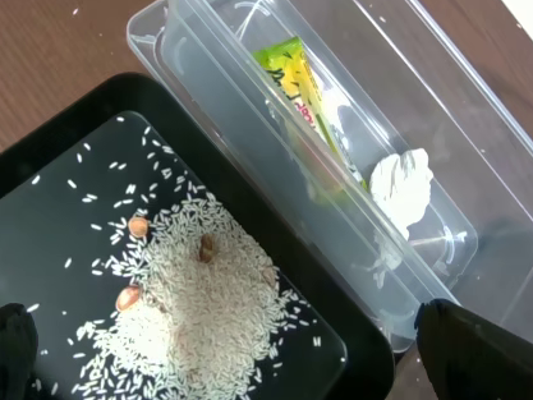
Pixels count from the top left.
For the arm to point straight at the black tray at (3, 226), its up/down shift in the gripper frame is 0.069 meters down.
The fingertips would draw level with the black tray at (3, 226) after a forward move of 0.151 meters.
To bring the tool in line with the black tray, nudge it left.
